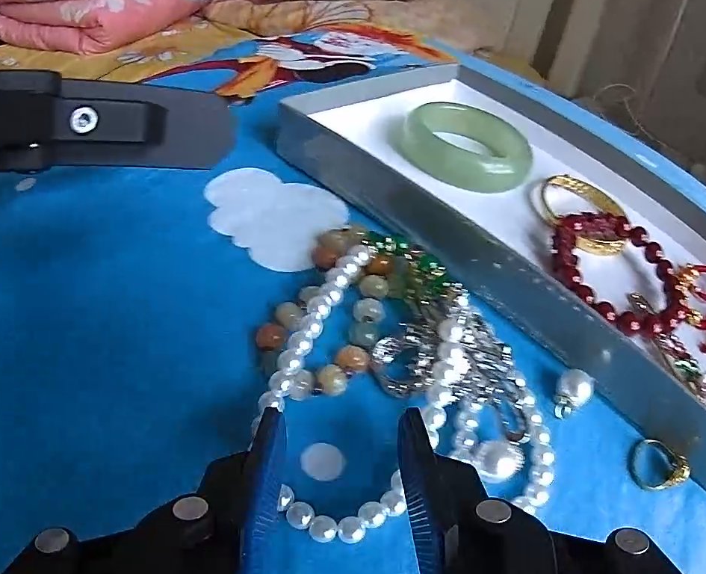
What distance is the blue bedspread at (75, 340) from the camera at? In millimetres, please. About 144 millimetres.
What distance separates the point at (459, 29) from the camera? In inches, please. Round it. That's 35 inches.
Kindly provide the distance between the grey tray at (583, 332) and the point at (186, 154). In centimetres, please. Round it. It comes to 14 centimetres.
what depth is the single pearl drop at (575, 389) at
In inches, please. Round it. 6 inches or so.
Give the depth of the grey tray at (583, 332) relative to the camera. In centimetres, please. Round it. Looks like 15 centimetres.
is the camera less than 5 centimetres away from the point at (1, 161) Nope
